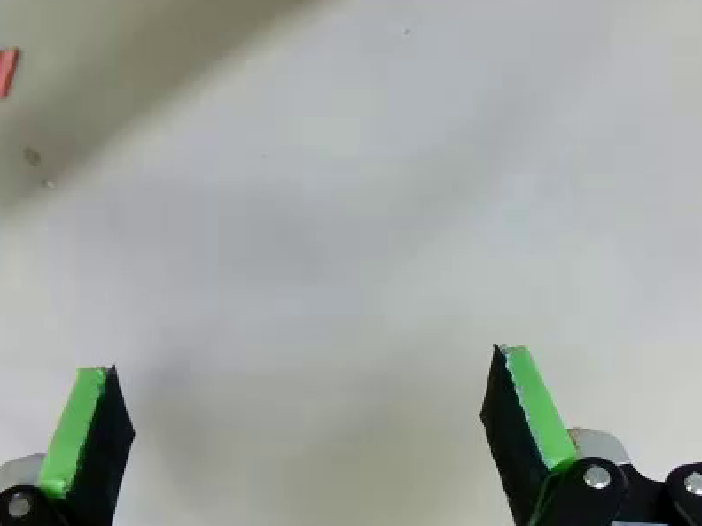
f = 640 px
Question: From the camera, how far is the red scrap seen at (2, 73)? [millimeters] Leave out the unit.
Answer: 239

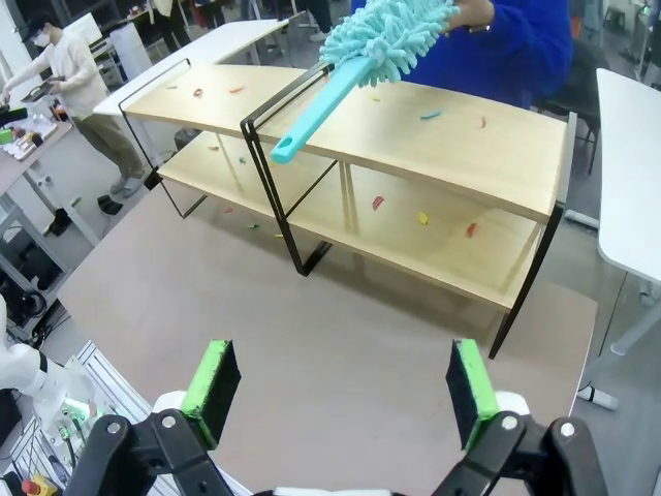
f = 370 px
Question: From the camera, how far is the shelves seen at (413, 134)? [millimeters] Leave out the unit.
Answer: 431

